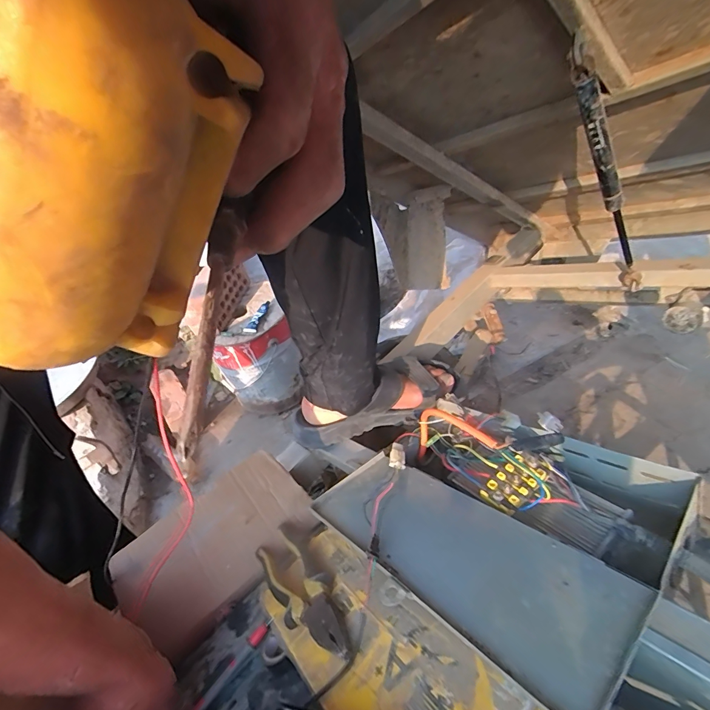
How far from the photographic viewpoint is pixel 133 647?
12.88 inches

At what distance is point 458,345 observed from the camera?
124.6cm

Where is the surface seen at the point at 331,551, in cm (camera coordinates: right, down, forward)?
(-2.8, 22.8, 44.6)

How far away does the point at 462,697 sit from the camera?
266 mm

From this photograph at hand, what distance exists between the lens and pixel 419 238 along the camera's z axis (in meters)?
0.890

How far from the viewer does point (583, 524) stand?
39.5 centimetres

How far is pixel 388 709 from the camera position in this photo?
0.939 feet

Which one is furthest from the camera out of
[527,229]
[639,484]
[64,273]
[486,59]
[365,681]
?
[527,229]

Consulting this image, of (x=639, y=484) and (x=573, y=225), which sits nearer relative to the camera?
(x=639, y=484)

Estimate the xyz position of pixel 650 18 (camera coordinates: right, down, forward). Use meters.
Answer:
(0.342, -0.389, 0.445)

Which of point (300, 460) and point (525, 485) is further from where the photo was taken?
point (300, 460)

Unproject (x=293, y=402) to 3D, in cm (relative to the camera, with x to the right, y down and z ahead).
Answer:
(-20.2, 15.4, 125.9)

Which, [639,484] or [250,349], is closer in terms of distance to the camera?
[639,484]

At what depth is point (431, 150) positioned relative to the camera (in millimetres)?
683

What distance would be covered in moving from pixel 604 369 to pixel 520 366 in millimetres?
282

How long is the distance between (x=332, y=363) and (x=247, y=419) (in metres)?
0.835

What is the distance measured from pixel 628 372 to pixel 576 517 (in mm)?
1158

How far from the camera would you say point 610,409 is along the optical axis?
1226mm

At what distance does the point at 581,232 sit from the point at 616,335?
701 millimetres

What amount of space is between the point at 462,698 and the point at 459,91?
27.06 inches

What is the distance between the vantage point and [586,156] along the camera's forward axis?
2.259 ft

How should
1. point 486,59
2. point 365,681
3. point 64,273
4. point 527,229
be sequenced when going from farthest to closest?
point 527,229 > point 486,59 > point 365,681 > point 64,273

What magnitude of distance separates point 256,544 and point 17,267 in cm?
49.9
